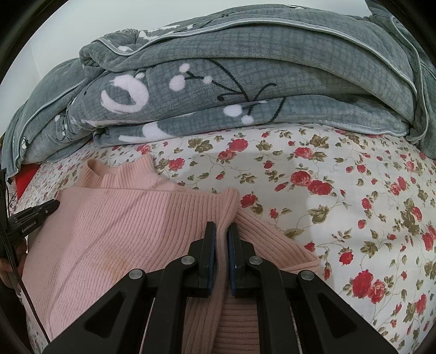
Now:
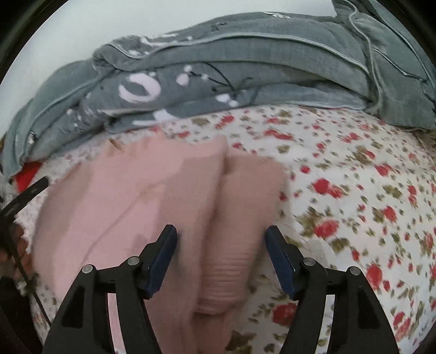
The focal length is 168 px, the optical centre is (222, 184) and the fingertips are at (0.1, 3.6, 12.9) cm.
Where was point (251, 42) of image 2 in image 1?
[276, 32]
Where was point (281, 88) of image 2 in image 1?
[313, 102]
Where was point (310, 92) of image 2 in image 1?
[351, 111]
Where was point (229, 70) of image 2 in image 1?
[241, 71]
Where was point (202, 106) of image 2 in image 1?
[204, 121]
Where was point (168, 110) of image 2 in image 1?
[160, 125]
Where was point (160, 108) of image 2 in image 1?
[150, 121]
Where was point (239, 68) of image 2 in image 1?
[257, 69]
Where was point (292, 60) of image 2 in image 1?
[334, 63]
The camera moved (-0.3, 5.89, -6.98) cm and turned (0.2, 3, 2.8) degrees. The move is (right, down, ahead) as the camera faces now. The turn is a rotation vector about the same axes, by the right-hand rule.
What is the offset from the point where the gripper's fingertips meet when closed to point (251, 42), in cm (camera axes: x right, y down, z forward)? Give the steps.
Same point in image 1: (276, 32)
Lens distortion: too large to triangulate
Estimated depth ≈ 18.7 cm
Right of the camera ≈ 4.6 cm
Down from the camera ≈ -22.1 cm
From the fingertips = (right, down, depth) - fingertips = (4.6, -22.1, 18.7) - (0.1, 3.6, 12.9) = (4.5, -25.7, 5.8) cm
Would closing now pinch that exact spot? no
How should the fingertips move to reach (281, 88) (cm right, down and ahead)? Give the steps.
Same point in image 1: (313, 102)
Lens distortion: too large to triangulate
Estimated depth ≈ 23.7 cm
Right of the camera ≈ 9.9 cm
Down from the camera ≈ -16.2 cm
From the fingertips = (right, down, depth) - fingertips = (9.9, -16.2, 23.7) - (0.1, 3.6, 12.9) = (9.8, -19.8, 10.8) cm
Would closing now pinch that exact spot? no
